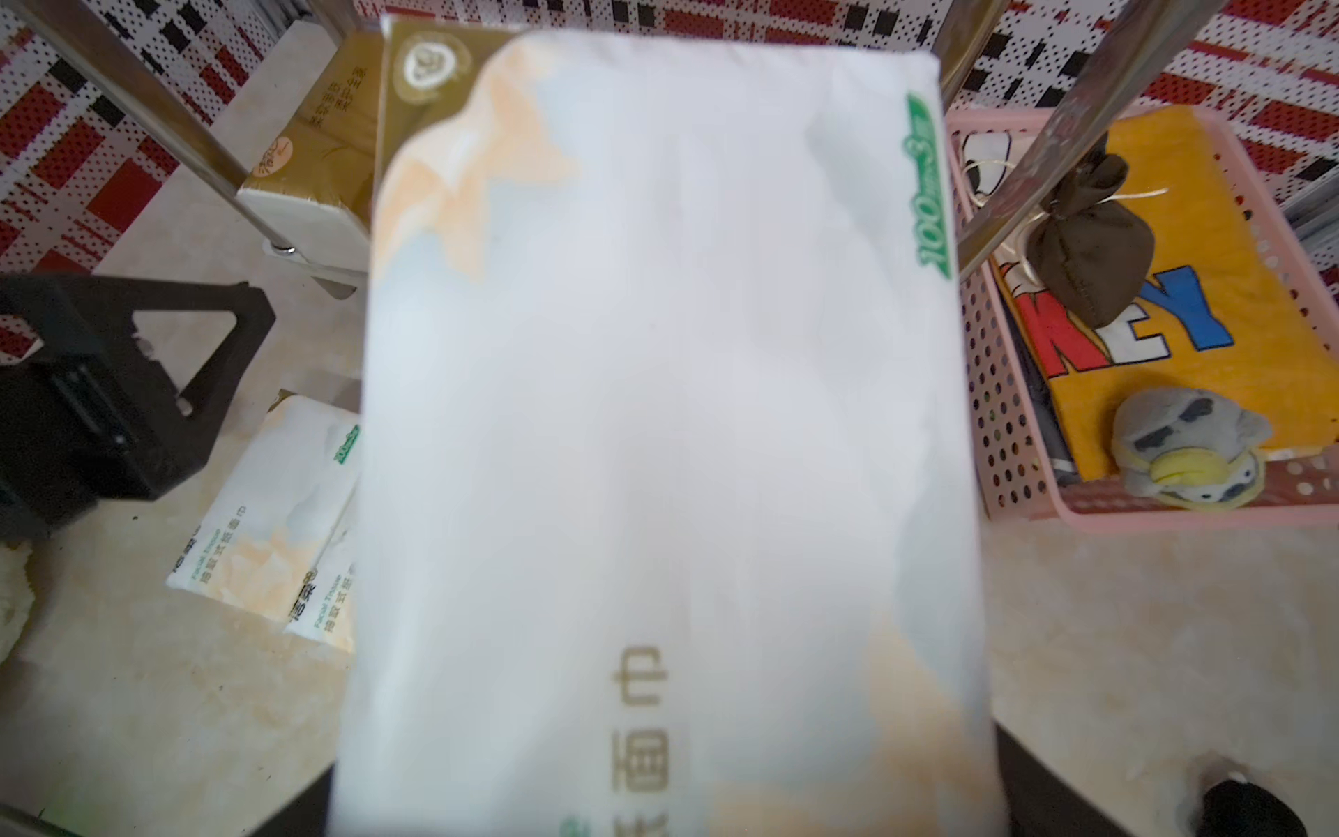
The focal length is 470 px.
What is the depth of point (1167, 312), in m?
0.35
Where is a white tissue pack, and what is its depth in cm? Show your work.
Location: (736, 413)
Opposite edges: (368, 433), (967, 433)
Size in pixels = 967 - 368 = 599 px
Actual size ≈ 7.7 cm
Distance = focal length · actual size / size in pixels = 470 · 7.7 / 599 = 6.0 cm
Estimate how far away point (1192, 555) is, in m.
0.37
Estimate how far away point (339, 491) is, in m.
0.33
